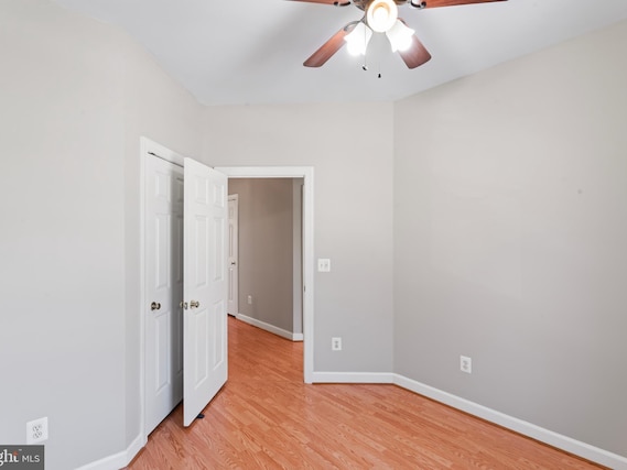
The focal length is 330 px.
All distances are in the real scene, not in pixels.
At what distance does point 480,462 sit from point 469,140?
84.5 inches

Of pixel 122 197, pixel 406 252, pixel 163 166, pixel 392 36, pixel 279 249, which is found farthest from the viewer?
pixel 279 249

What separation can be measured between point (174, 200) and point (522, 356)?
2729 millimetres

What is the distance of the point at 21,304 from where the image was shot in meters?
1.60

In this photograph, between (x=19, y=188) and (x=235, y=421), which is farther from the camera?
(x=235, y=421)

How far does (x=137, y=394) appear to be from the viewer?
6.82 feet

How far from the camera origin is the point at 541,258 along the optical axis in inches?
84.1

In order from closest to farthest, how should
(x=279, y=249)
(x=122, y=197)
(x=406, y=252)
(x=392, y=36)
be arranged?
(x=392, y=36) < (x=122, y=197) < (x=406, y=252) < (x=279, y=249)

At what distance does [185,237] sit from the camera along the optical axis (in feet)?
7.59

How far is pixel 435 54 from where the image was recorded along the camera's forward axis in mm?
2181

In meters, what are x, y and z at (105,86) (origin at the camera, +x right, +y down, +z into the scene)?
(-1.17, -0.83, 1.88)

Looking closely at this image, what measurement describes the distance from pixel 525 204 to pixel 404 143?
108 centimetres

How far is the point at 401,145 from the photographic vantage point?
288cm

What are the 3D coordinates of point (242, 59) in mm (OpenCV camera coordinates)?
(-478, -1194, 2261)

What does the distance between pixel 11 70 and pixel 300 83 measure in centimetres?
171

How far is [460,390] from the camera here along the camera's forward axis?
2.52m

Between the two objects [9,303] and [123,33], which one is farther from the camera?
[123,33]

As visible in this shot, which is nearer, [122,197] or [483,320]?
[122,197]

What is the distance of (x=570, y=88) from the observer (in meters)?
2.02

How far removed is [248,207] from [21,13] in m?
3.45

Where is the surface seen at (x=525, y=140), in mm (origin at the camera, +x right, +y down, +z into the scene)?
(1437, -644, 2210)

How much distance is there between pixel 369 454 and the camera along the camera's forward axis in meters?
2.01

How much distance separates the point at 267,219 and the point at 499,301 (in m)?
3.13
